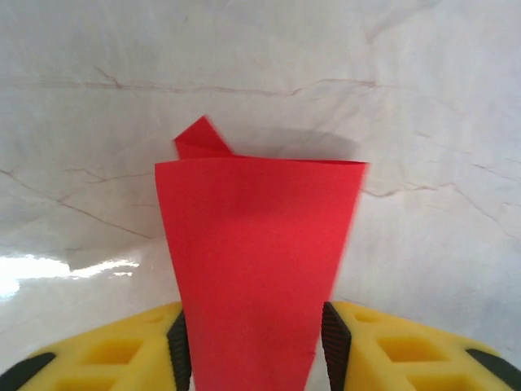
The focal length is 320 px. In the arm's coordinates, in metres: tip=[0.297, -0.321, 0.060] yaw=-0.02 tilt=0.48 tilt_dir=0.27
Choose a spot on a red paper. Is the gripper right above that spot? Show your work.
Red paper: at (257, 226)
Going straight down, the gripper lands at: (214, 258)
Error right in the image ≈ 0.019 m
Error up in the image ≈ 0.011 m
Image right, in the arm's axes = (cos(yaw), sin(yaw)) = (cos(-0.02), sin(-0.02)) = (1.000, -0.020)
Image up, in the arm's axes = (-sin(yaw), cos(yaw)) = (0.020, 1.000)
Move = error right × image right + error up × image up = 0.019 × (1.000, -0.020) + 0.011 × (0.020, 1.000) = (0.019, 0.011) m
Goal = tip + move = (0.297, -0.321) + (0.019, 0.011) = (0.316, -0.310) m
Length of the move = √(0.019² + 0.011²) = 0.022 m
Lined up (within 0.02 m)? 0.022 ≥ 0.02, so no
